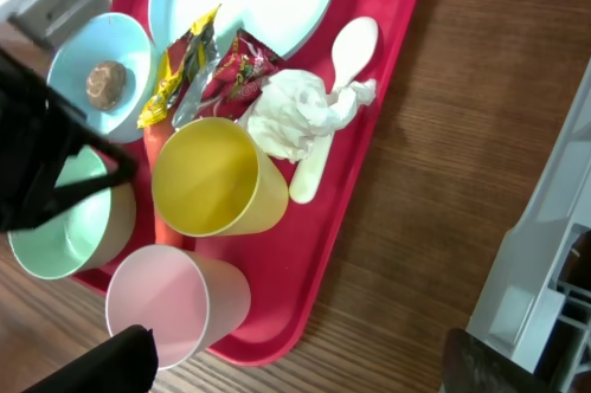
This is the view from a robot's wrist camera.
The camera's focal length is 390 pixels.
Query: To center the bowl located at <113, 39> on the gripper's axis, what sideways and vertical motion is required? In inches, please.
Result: Move the gripper 6.8 in left and 2.5 in up.
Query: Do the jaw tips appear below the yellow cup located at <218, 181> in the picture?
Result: Yes.
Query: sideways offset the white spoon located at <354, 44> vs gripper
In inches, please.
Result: Probably 1.8 in right.
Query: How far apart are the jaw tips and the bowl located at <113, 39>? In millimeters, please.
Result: Close to 364 mm.
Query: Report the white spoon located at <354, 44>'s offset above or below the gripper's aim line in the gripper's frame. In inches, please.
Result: You'd move 2.4 in up.
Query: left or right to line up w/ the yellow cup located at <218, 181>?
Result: The yellow cup located at <218, 181>? left.
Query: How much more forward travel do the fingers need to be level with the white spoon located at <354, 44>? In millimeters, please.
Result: Around 253 mm forward.
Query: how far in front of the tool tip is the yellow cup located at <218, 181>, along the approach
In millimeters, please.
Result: 202 mm forward.
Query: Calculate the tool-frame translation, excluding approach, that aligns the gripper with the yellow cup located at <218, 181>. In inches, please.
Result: You'd move 2.3 in left and 1.4 in down.
